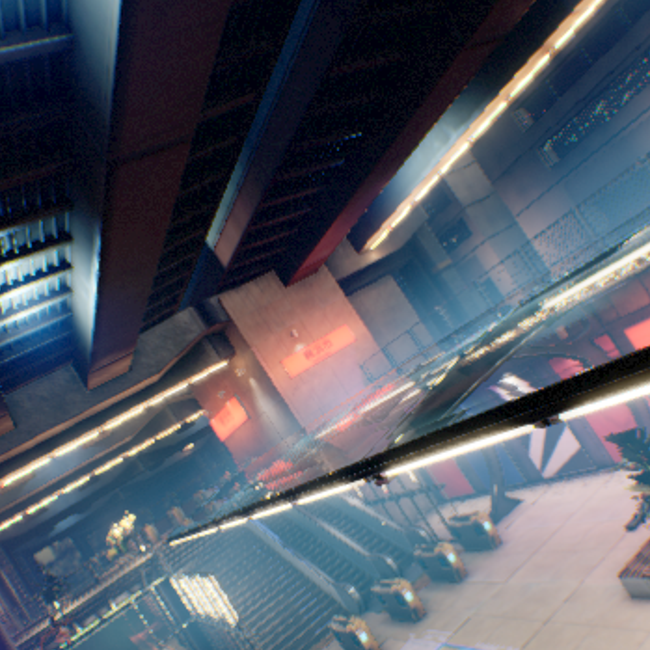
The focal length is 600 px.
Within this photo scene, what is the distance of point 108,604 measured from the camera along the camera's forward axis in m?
28.9

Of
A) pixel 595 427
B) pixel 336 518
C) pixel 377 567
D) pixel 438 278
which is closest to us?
pixel 595 427

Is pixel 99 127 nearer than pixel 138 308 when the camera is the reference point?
Yes

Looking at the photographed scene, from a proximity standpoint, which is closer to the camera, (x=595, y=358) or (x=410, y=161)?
(x=595, y=358)

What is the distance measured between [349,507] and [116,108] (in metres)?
21.4

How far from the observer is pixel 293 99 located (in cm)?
1953

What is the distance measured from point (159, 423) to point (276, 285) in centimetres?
1674

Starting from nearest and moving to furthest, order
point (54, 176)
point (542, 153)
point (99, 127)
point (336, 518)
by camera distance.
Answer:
1. point (99, 127)
2. point (54, 176)
3. point (336, 518)
4. point (542, 153)

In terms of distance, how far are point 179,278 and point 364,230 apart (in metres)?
12.0

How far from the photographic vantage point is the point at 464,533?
69.6ft

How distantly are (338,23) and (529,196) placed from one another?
30.4 meters

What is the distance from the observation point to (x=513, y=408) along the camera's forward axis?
397cm

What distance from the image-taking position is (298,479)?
31120mm

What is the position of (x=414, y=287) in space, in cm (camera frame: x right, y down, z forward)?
(572, -215, 3912)

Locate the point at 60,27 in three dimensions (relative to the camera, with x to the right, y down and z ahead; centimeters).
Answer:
(-464, -512, 1103)

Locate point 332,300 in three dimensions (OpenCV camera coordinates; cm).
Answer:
(36, -111, 3268)

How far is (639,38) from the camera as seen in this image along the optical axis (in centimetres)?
3484

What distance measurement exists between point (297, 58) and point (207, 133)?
3.70 m

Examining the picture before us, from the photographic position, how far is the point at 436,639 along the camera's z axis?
16.3 metres

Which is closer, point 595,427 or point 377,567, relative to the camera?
point 595,427

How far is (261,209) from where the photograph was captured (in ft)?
79.7

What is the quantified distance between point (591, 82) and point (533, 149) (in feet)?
18.0

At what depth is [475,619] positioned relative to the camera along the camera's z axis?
52.8 ft
